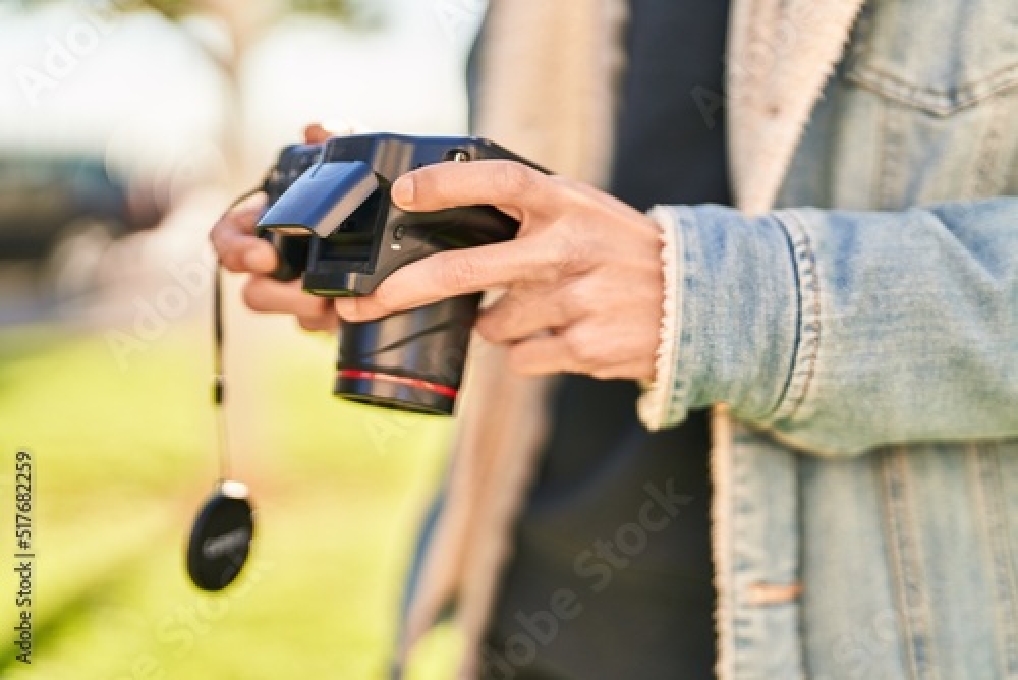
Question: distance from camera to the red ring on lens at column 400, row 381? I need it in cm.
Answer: It's about 72 cm away.

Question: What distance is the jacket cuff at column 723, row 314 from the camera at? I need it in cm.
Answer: About 69 cm.

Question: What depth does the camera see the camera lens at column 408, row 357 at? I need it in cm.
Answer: About 72 cm.

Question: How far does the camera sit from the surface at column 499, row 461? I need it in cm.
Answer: Around 91 cm.

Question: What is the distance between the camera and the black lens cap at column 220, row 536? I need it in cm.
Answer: Approximately 78 cm.

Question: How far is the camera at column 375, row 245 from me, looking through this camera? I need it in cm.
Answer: It's 68 cm away.

